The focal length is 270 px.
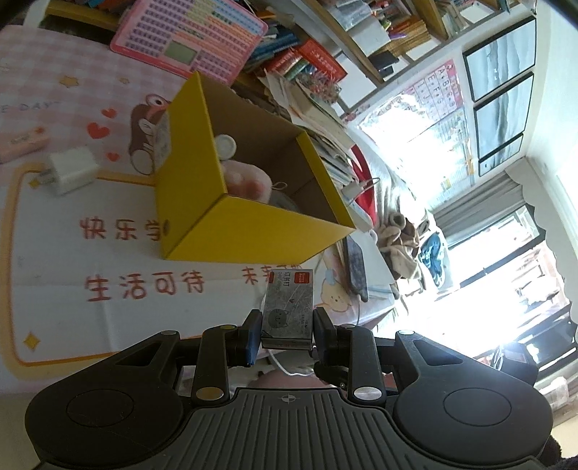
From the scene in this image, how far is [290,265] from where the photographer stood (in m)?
0.432

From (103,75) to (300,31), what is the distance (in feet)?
1.940

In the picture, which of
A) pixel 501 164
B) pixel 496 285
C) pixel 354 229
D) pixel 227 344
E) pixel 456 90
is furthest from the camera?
pixel 496 285

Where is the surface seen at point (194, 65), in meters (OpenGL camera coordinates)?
(-0.210, 0.405, -0.466)

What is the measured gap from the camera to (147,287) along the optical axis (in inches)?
9.29

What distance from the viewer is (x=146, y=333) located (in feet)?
0.701

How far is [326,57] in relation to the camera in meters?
0.679

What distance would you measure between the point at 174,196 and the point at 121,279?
0.326 ft

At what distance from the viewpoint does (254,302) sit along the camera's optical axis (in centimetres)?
33.5

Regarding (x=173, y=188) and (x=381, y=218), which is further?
(x=381, y=218)

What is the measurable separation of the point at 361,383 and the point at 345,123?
91.0 centimetres

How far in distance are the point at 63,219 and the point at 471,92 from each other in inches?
76.09

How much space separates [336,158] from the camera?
0.700 m

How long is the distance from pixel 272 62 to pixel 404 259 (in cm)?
150.5

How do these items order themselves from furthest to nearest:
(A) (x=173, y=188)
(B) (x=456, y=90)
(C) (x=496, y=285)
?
(C) (x=496, y=285)
(B) (x=456, y=90)
(A) (x=173, y=188)

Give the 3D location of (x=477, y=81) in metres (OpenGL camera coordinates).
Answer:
(1.120, 1.002, -1.084)

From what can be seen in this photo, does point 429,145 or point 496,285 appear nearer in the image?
point 429,145

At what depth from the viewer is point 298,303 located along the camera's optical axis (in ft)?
0.480

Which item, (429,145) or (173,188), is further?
(429,145)

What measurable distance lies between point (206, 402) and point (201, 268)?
0.256 m

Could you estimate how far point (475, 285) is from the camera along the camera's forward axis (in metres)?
3.218

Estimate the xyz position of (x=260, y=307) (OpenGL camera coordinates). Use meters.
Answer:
(-0.037, -0.073, -0.337)

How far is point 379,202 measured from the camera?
1550 millimetres
